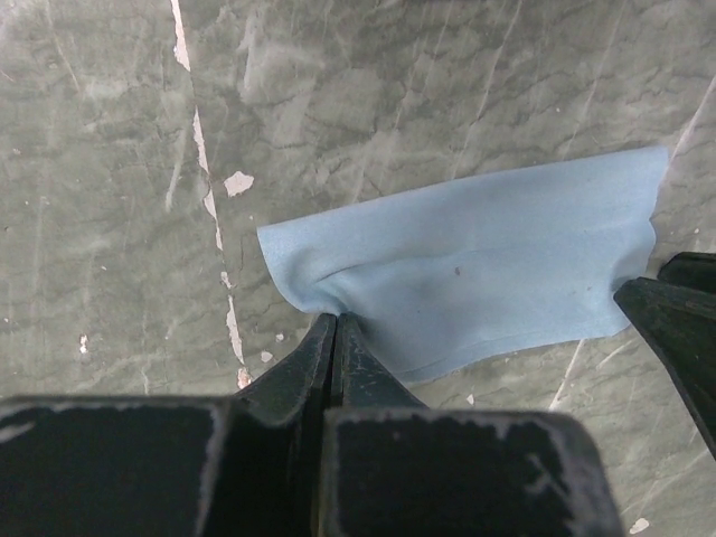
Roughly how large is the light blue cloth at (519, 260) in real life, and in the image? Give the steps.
Actual size: about 12.7 cm
Edge pixels: (309, 312), (652, 228)
Apparent size = sqrt((652 - 309)^2 + (312 - 228)^2) = 353 px
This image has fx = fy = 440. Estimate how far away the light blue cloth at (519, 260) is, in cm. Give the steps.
Distance = focal length * actual size / apparent size = 440 * 12.7 / 353 = 15.8 cm
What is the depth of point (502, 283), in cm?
15.5
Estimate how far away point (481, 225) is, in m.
0.148
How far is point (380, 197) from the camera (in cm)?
14.1
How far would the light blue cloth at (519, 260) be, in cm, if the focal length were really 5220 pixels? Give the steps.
Distance = focal length * actual size / apparent size = 5220 * 12.7 / 353 = 187.8 cm
